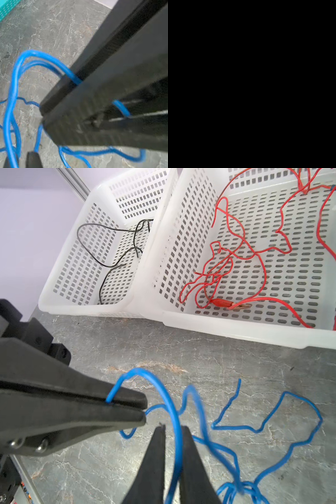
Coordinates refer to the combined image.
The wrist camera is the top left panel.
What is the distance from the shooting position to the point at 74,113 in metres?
0.098

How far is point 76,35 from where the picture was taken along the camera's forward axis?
1.387 ft

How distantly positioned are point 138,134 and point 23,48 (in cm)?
28.9

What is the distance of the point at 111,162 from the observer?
327 millimetres

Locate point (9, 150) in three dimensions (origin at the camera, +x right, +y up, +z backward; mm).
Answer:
(-30, -25, -83)

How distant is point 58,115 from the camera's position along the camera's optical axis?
100mm

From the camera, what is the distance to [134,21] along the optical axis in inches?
4.00

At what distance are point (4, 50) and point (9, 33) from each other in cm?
3.8

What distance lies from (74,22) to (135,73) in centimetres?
37.5

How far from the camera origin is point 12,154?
8.2 cm

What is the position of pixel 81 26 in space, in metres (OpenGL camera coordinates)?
(-0.007, 0.113, -0.442)

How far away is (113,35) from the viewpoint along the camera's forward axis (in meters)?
0.102

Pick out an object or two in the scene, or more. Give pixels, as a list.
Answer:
- blue cable [7,122]

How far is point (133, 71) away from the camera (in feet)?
0.281
